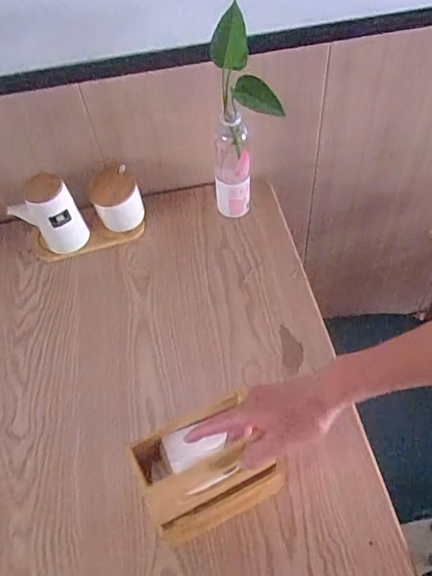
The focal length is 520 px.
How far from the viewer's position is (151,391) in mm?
733

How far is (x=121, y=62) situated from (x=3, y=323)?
42.3 cm

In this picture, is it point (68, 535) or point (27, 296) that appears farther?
point (27, 296)

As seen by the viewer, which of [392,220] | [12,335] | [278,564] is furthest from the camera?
[392,220]

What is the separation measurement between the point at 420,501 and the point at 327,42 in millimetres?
783

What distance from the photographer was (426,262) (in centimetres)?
115.0

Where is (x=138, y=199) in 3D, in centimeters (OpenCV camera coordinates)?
(-12.6, -14.4, 84.2)

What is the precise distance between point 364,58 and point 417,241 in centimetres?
47.6

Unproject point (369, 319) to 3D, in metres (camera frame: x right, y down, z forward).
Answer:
(0.311, 0.063, 1.048)

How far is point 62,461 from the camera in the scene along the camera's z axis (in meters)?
0.695

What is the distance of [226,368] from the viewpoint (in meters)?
0.755

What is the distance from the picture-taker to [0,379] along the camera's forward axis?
0.734 meters

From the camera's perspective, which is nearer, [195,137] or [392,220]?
[195,137]

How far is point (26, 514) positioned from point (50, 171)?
0.500 metres

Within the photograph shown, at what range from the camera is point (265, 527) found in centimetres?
62.7

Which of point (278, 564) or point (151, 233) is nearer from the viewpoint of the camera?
point (278, 564)

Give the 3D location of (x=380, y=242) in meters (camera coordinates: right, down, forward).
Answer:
(0.352, -0.097, 1.103)

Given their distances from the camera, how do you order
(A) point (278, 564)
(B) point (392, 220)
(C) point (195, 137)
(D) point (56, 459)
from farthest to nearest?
(B) point (392, 220) → (C) point (195, 137) → (D) point (56, 459) → (A) point (278, 564)

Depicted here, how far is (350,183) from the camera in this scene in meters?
0.979

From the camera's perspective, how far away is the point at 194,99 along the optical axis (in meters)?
0.792

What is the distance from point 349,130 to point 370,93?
7.5cm

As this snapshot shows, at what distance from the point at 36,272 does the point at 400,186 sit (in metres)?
0.692

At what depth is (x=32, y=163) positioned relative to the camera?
0.808 m
